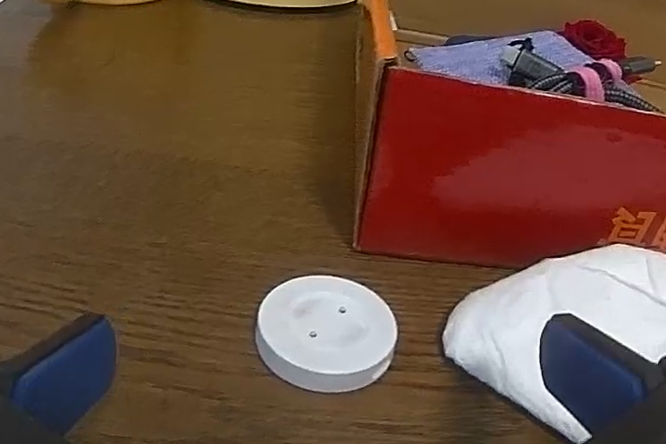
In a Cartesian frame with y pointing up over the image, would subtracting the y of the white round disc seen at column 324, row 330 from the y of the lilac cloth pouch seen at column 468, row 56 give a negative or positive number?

positive

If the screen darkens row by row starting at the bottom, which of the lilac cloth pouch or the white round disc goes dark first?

the white round disc

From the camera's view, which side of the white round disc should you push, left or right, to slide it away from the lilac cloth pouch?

right

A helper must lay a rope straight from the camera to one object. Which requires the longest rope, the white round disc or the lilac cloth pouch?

the lilac cloth pouch

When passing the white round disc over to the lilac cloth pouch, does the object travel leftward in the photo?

no

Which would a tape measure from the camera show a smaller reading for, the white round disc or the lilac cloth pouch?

the white round disc

